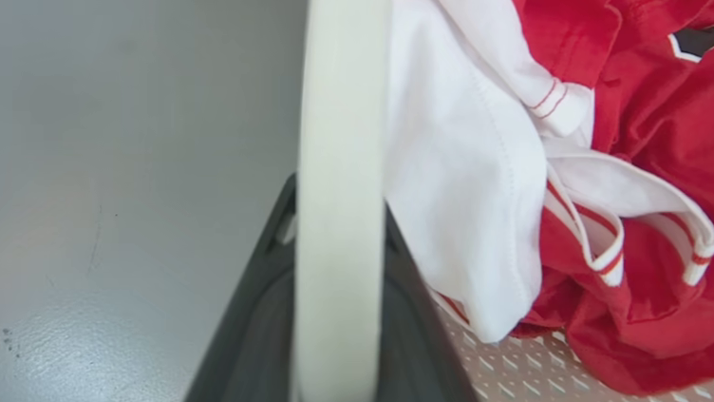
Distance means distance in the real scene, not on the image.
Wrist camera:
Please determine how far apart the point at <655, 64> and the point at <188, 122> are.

around 19.2 centimetres

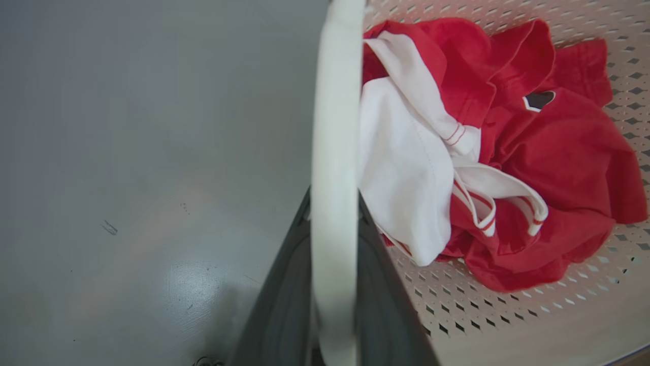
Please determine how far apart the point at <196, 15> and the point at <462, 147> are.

around 37.9 centimetres

